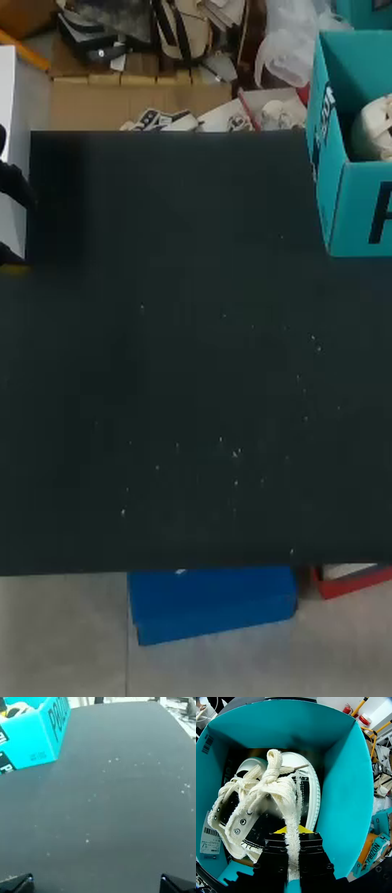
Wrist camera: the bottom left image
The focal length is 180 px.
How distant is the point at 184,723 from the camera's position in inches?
72.82

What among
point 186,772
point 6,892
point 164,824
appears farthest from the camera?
point 186,772

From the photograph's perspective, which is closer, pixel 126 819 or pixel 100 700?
pixel 126 819

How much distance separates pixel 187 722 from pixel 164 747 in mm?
1889

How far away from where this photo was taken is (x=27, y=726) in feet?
1.230

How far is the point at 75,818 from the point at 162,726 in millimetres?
435

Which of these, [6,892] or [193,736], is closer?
[6,892]

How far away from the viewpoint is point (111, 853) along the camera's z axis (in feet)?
0.904

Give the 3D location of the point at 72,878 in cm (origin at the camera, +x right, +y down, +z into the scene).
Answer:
(-4.1, 13.3, 25.5)

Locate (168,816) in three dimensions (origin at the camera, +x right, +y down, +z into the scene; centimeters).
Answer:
(13.2, 3.8, 30.7)

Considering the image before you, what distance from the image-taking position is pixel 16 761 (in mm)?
448

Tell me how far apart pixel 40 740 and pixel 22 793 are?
5.48 inches

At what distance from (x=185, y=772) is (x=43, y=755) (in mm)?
360

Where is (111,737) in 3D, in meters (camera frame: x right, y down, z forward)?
(0.040, -0.176, 0.510)

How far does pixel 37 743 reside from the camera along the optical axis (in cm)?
41.6

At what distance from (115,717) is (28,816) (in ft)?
1.554

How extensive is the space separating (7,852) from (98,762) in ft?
0.966

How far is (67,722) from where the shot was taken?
61.8 cm

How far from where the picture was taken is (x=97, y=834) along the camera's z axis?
30.3 cm

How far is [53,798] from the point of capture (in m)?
0.376

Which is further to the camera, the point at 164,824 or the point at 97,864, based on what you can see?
the point at 164,824

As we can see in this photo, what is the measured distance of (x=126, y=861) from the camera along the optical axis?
0.864 feet

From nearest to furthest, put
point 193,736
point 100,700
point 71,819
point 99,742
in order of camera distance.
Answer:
point 71,819 < point 99,742 < point 100,700 < point 193,736
